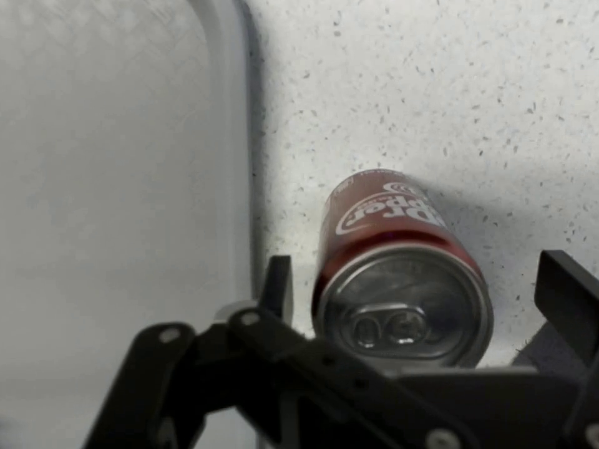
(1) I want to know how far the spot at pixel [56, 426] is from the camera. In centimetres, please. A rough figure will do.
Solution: 28 centimetres from the camera.
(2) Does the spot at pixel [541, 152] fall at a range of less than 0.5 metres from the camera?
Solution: yes
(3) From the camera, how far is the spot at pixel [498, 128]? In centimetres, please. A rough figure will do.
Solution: The depth is 21 centimetres.
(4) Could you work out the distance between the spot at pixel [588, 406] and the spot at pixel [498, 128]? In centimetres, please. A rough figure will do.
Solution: ~17 centimetres
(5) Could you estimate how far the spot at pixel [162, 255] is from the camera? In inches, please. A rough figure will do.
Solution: Somewhere near 10 inches.
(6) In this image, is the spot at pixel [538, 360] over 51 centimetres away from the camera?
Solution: no
